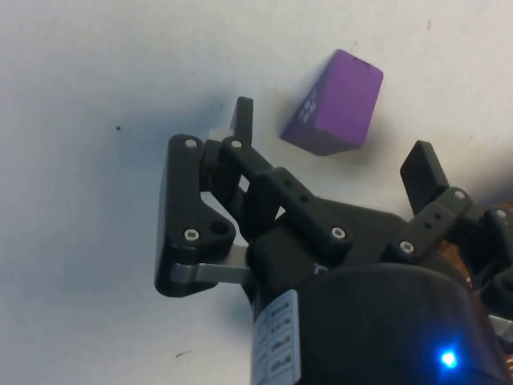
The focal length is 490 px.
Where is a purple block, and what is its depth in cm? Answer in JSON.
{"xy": [330, 123], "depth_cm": 23.6}
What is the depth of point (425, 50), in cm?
24.3
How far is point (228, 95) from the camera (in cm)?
25.6
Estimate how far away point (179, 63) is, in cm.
24.4
